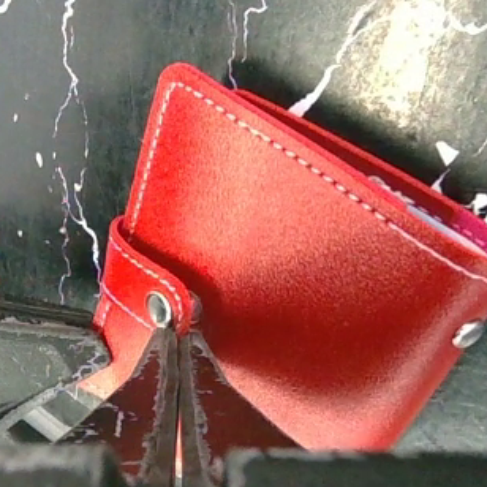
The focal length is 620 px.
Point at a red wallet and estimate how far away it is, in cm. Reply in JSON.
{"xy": [334, 282], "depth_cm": 12.0}
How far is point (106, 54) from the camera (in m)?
0.162
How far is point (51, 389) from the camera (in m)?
0.174
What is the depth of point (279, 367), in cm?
13.6
